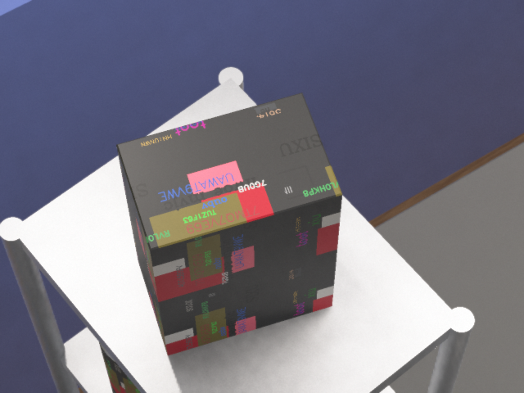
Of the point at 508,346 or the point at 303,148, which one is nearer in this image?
the point at 303,148

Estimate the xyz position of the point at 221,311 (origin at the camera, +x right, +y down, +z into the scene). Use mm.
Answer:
(-24, 67, 867)

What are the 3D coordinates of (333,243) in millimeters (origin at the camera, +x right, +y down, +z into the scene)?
(40, 26, 833)

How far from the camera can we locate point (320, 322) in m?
0.91

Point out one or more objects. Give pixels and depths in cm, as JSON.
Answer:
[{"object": "box", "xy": [233, 221], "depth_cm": 77.5}]

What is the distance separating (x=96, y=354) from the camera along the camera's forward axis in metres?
1.12

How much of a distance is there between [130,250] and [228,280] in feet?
0.40

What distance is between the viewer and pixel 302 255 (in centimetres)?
83.5

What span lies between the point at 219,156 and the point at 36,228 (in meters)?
0.19

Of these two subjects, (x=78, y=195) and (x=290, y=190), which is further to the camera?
(x=78, y=195)

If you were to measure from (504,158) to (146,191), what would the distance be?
29.02 inches

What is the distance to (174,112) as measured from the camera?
65.43 inches

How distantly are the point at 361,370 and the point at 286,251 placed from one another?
11.4 cm

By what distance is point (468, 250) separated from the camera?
4.630 feet

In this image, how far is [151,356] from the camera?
35.45 inches

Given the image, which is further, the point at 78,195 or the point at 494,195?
the point at 494,195

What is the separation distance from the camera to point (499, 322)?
1377 mm

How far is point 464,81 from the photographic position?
2045mm
